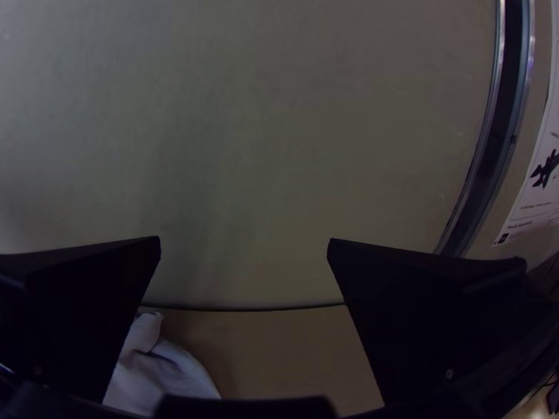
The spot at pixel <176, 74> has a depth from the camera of 0.246 m.
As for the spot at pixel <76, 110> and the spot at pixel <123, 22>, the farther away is the spot at pixel <76, 110>.
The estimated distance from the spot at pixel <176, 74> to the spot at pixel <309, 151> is 0.180 m.
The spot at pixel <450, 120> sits 0.318 m from the camera.
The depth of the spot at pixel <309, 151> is 0.320 m.
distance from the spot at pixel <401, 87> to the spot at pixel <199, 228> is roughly 0.332 m
